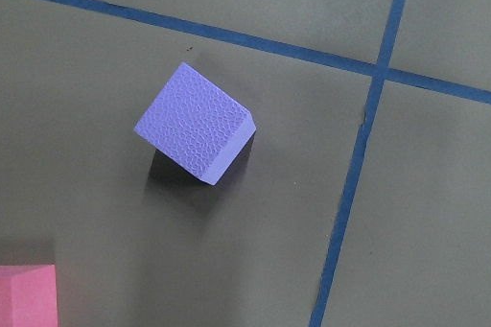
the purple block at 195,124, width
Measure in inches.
About 2.9 inches.

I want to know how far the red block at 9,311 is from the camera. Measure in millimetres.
312 millimetres or so.

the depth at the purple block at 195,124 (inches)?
Approximately 12.2 inches.

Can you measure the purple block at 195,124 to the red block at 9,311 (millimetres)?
~186 millimetres

